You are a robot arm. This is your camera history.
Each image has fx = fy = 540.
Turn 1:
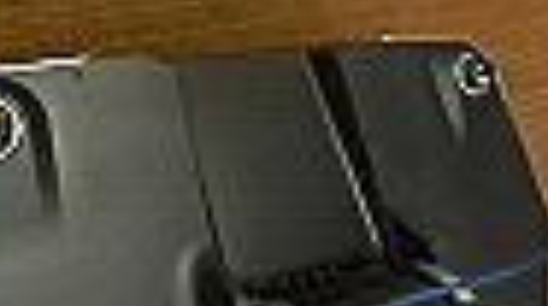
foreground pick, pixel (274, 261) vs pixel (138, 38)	Pixel (274, 261).
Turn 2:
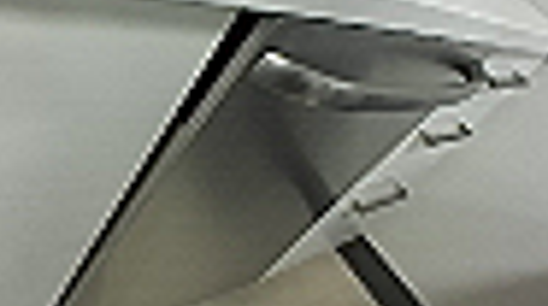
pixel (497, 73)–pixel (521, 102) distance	12.3 in.
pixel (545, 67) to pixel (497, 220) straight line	15.8 in.
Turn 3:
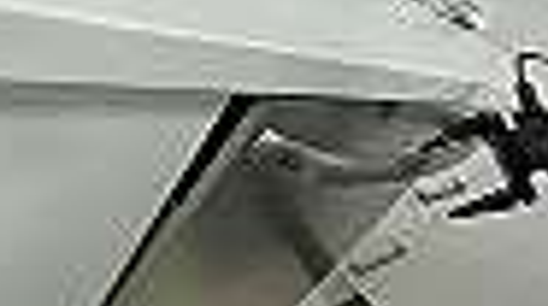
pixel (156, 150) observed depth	16.5 in.
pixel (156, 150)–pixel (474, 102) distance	21.4 in.
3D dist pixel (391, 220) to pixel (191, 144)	31.6 in.
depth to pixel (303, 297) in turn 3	46.6 in.
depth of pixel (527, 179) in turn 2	54.8 in.
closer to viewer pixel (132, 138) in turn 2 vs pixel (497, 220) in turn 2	Pixel (132, 138) in turn 2.
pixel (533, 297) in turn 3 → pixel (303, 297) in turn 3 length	23.8 in.
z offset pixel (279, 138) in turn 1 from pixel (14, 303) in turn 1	6.6 in.
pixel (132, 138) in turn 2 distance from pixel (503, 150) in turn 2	45.7 in.
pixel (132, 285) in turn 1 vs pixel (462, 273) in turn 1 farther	Pixel (462, 273) in turn 1.
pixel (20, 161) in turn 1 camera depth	17.0 in.
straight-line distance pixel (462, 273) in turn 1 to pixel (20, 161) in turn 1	17.7 in.
